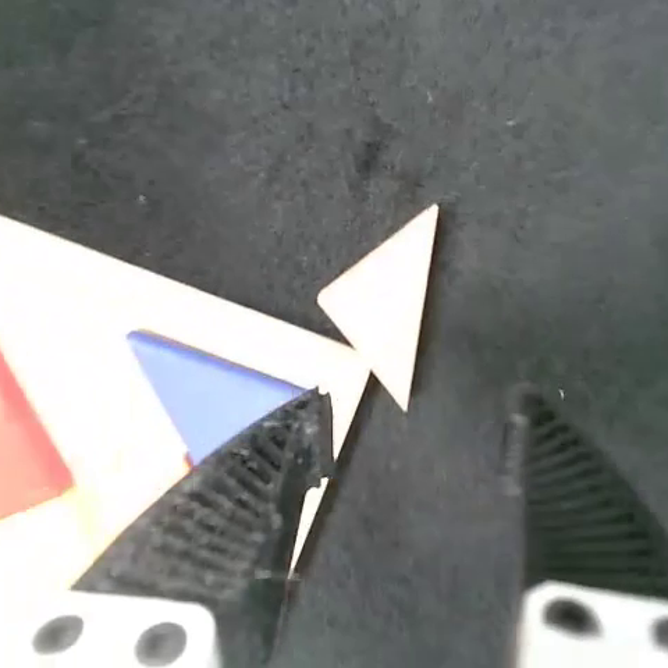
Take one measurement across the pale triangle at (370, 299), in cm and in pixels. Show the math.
Actual size ≈ 2.6 cm
Edges: (319, 292), (424, 308)
Size in pixels = √((424 - 319)² + (308 - 292)²) = 106 px
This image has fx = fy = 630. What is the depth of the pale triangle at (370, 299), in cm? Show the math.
Distance = focal length · actual size / size in pixels = 630 · 2.6 / 106 = 15.5 cm
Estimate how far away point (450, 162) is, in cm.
14.8
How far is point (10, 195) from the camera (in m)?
0.152
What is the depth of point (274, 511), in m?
0.096
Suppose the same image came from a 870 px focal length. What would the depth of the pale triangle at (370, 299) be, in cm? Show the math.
Distance = focal length · actual size / size in pixels = 870 · 2.6 / 106 = 21.3 cm
